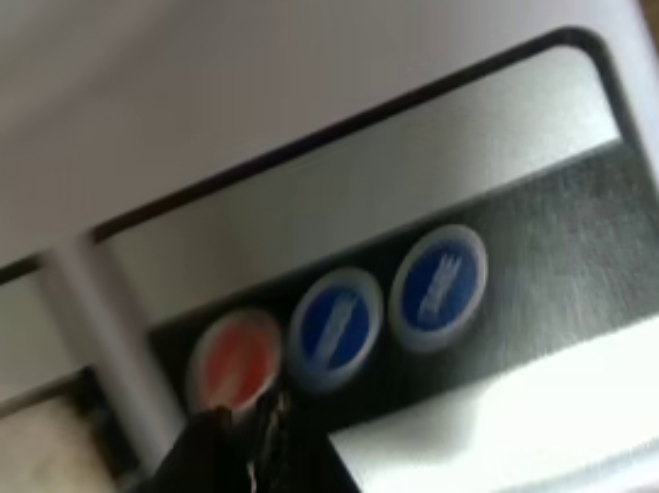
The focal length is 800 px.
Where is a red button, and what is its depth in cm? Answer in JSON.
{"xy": [233, 369], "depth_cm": 10.6}
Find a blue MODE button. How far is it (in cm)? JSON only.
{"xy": [442, 274], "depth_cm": 10.2}
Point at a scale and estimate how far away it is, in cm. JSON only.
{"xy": [357, 198], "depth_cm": 10.1}
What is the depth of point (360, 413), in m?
0.107
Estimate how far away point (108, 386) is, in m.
0.108
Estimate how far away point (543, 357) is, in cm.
10.3
